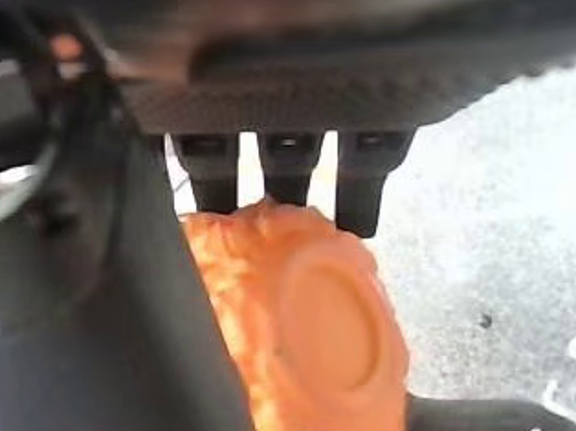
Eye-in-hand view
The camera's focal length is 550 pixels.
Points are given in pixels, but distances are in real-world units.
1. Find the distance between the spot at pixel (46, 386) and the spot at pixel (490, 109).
20.4 centimeters
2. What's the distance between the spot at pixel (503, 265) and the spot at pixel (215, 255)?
10.8 centimeters
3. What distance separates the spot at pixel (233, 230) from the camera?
12.2 centimeters
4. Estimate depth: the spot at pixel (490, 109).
22.1 centimeters
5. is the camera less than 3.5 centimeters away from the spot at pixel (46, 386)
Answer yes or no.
no
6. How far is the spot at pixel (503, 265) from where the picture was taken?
18.4 centimeters
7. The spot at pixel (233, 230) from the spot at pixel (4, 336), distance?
7.5 centimeters
